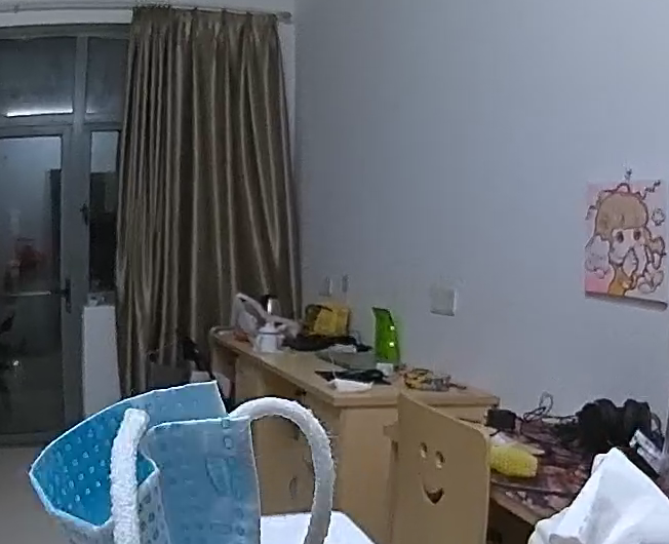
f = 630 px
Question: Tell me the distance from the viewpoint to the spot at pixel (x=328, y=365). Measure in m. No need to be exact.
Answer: 2.39 meters

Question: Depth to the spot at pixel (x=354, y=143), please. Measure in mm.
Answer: 3152 millimeters

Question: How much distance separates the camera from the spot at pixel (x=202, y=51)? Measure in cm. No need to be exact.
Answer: 374 centimeters

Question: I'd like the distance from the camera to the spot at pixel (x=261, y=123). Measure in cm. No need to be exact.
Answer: 385 centimeters

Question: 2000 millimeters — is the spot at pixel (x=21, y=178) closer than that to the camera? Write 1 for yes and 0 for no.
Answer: 0

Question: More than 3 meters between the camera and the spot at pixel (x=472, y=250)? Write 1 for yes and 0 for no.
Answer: 0

